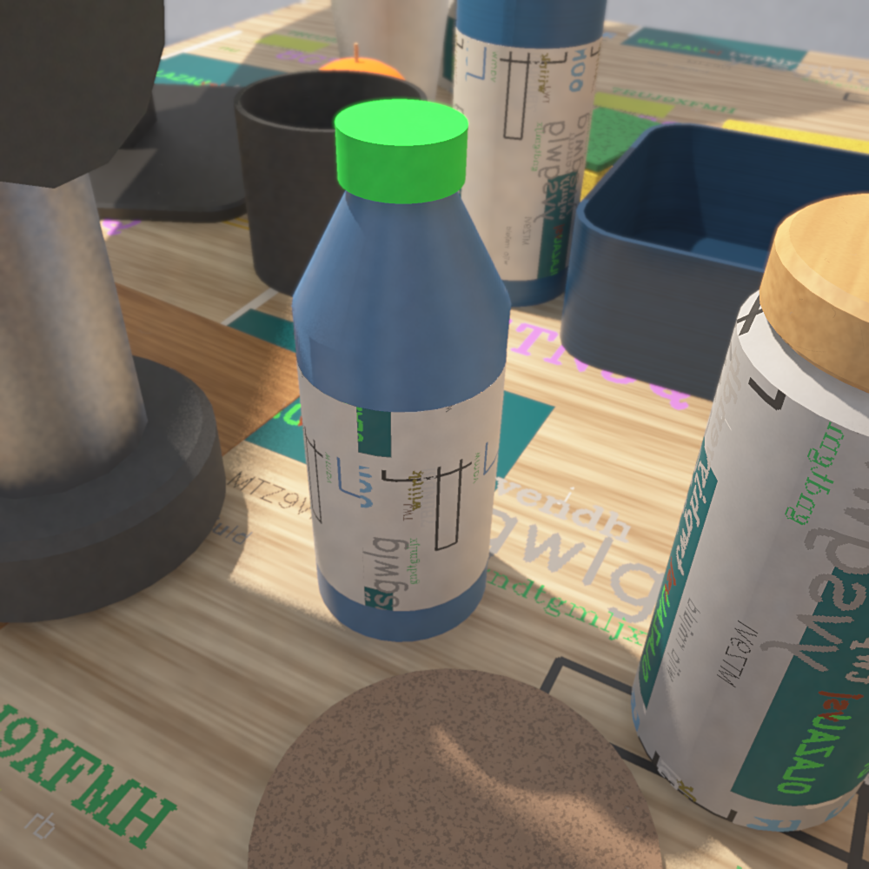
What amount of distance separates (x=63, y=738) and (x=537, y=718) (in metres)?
0.132

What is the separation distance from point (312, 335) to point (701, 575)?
0.105 metres

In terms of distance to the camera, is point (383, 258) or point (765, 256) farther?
point (765, 256)

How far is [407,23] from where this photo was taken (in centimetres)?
57.0

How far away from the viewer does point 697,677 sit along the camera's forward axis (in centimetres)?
19.9

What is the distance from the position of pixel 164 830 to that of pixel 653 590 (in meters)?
0.164

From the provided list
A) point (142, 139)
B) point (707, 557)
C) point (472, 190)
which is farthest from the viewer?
point (142, 139)

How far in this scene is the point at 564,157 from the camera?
0.383 metres

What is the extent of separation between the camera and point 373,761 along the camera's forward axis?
0.230 m

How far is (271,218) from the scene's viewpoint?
40.6 cm

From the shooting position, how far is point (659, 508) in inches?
12.39

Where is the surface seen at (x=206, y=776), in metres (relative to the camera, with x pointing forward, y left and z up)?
(0.230, 0.061, -0.092)

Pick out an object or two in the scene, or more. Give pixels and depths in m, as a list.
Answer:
- bottle [401, 378]: 0.203 m

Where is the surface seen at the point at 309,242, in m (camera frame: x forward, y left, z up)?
(0.405, 0.059, 0.091)

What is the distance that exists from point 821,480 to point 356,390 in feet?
0.345

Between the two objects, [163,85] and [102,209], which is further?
[163,85]

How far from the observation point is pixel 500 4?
342 mm

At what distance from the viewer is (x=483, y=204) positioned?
1.300 feet
